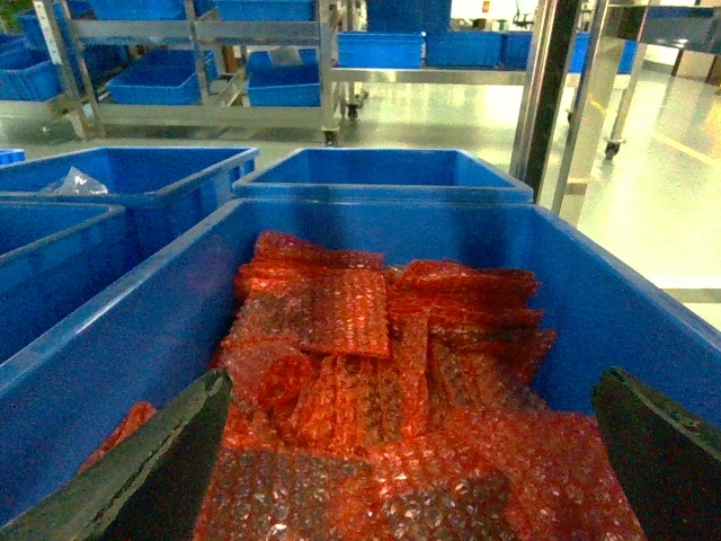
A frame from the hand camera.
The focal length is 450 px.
Would the red bags @ column 383, row 383 be more than 0.2m from the camera in this shot?
Yes
what is distance of the spot at column 279, row 454 to the camera
0.248m
If I'm looking through this camera, how far away is the spot at column 33, row 160?
0.763m
What's the range from the camera to the spot at column 328, row 357?
0.356m
How much distance separates the camera from the spot at column 408, row 242?
0.524m
Identify the one closer to the camera: the spot at column 526, row 99 or the spot at column 108, row 497.
The spot at column 108, row 497
